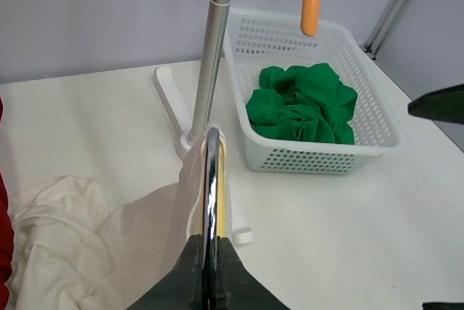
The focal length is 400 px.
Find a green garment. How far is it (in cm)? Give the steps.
Location: (302, 104)
Endpoints: (251, 98), (354, 105)
Span in the image = sqrt((354 - 251)^2 + (105 - 98)^2) = 103 px
Actual span ≈ 16.9 cm
Distance = focal length * actual span / span in the image = 400 * 16.9 / 103 = 65.6 cm
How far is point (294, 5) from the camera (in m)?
0.803
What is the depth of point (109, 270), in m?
0.493
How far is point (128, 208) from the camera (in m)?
0.537
